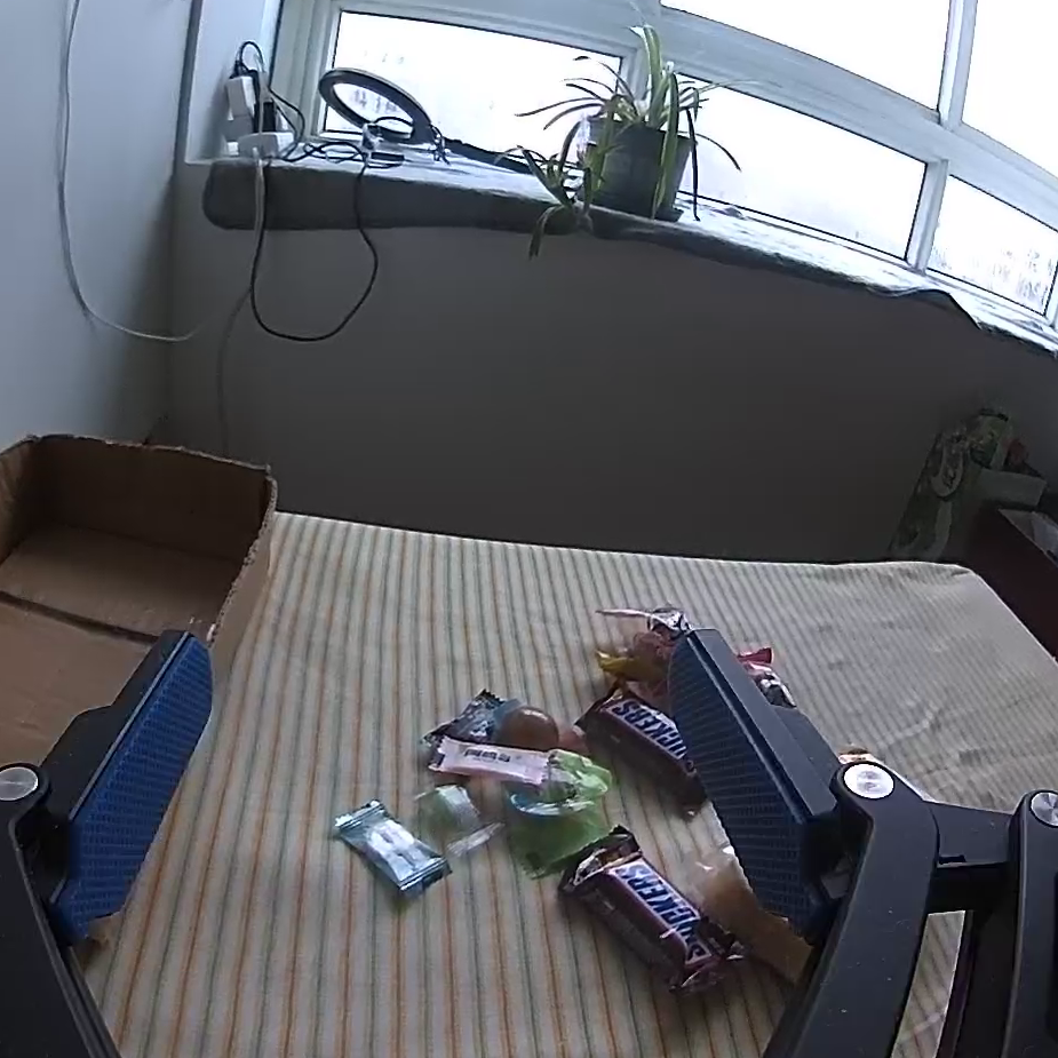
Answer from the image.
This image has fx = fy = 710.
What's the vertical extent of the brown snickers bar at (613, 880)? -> 1.9 cm.
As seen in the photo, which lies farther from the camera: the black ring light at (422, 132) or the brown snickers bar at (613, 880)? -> The black ring light.
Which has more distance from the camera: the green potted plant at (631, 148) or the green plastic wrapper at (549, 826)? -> The green potted plant.
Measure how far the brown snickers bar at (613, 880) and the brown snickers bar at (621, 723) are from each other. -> 9.1 cm.
